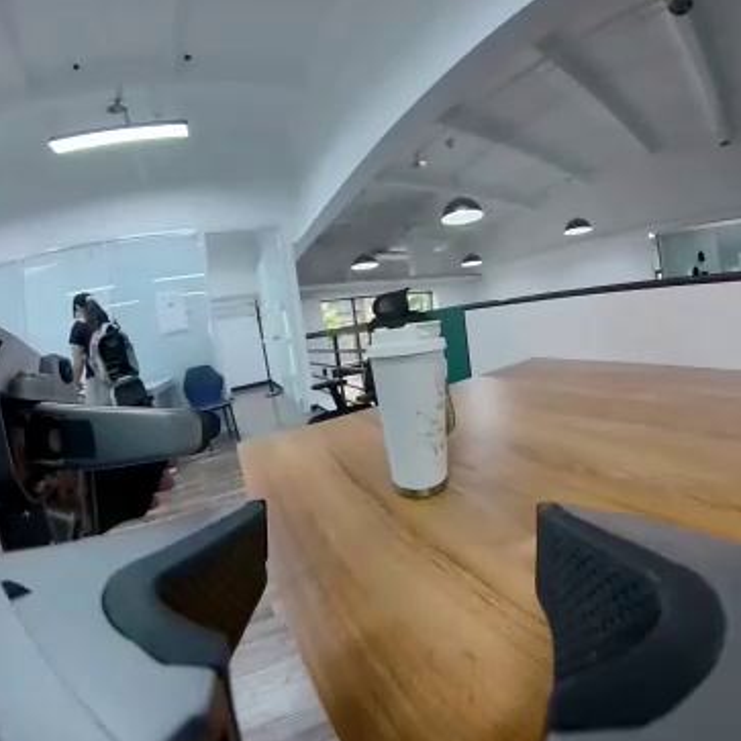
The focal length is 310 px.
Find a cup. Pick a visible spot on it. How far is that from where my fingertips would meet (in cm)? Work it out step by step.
Where the fingertips would meet: pixel (371, 500), depth ≈ 10.7 cm
Cup: pixel (411, 409), depth ≈ 33.2 cm
Ahead = object depth - fingertip depth = 33.2 - 10.7 = 22.5 cm
Right of the fingertips ≈ 2.9 cm
Down from the fingertips ≈ 0.6 cm
Distance = √(ahead² + right² + down²) = √(22.5² + 2.9² + 0.6²) = 22.7 cm
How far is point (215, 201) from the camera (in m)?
3.233
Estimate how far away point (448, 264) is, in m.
6.617
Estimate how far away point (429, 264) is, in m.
6.386
